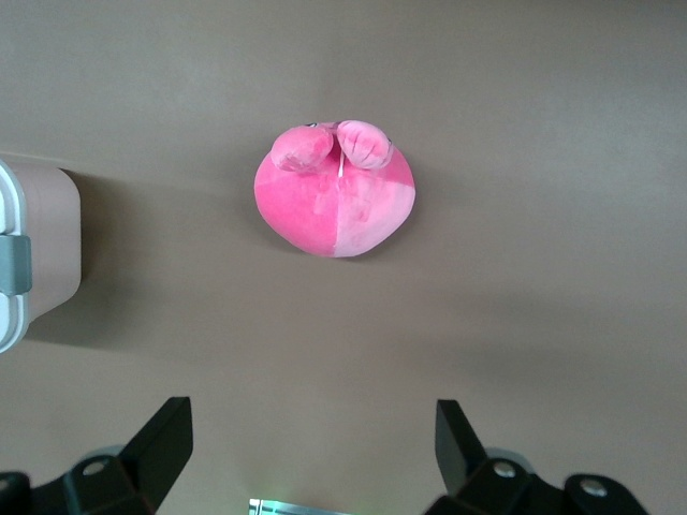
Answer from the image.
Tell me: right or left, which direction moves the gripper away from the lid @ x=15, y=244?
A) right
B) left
A)
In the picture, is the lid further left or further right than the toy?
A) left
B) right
A)
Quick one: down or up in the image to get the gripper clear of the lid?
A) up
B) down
B)
